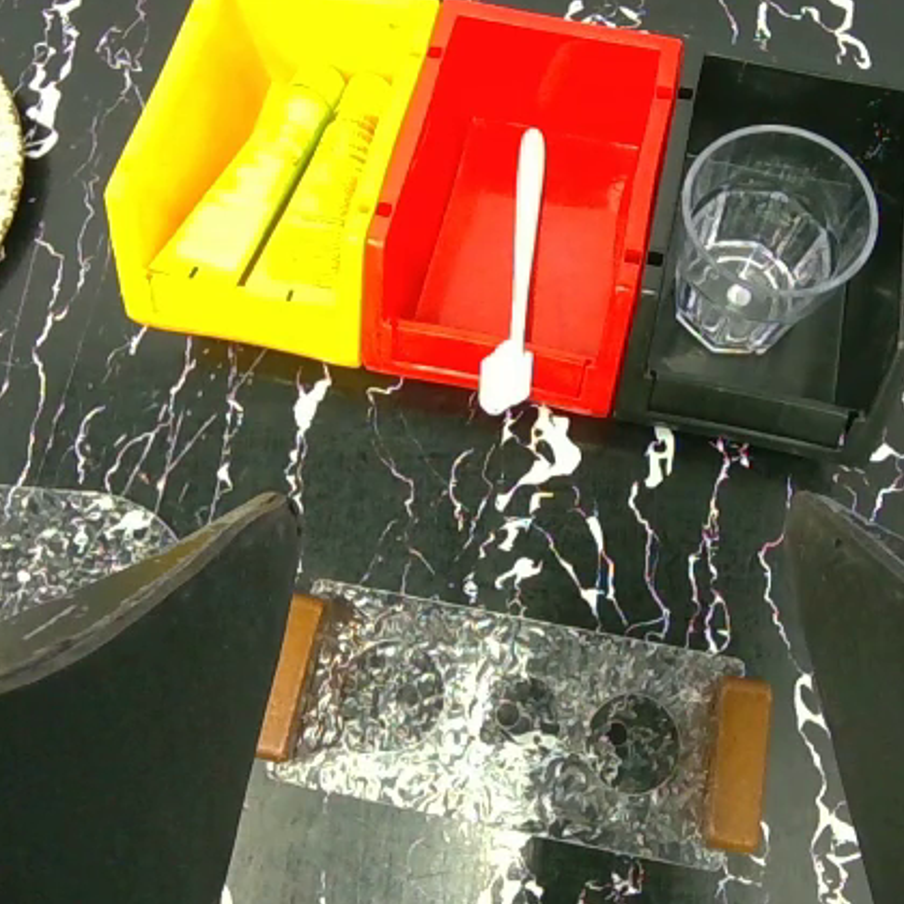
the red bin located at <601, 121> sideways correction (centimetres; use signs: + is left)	-2.8
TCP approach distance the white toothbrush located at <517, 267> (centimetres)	23.5
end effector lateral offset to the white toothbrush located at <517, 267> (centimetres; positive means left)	1.6
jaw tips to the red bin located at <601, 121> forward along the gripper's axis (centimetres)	33.3
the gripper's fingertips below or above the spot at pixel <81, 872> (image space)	above
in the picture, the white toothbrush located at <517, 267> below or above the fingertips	above
